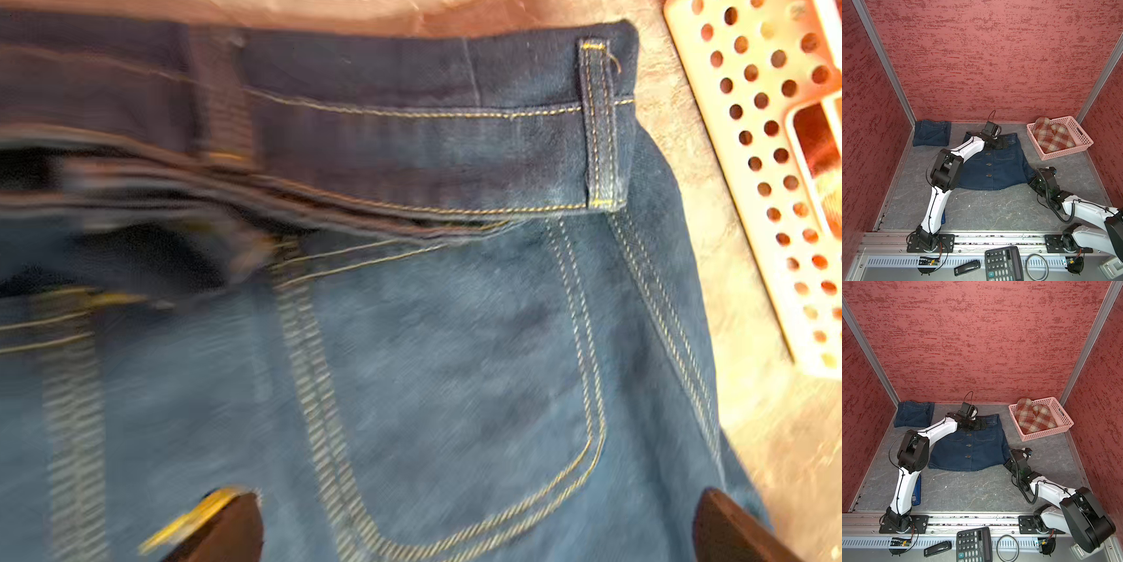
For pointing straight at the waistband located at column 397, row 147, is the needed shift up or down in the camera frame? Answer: Up
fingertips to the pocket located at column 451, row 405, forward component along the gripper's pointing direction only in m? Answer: 0.081m
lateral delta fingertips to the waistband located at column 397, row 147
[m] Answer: Left by 0.028m
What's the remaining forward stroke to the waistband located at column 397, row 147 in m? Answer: 0.107m
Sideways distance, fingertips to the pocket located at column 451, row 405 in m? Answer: Left by 0.009m
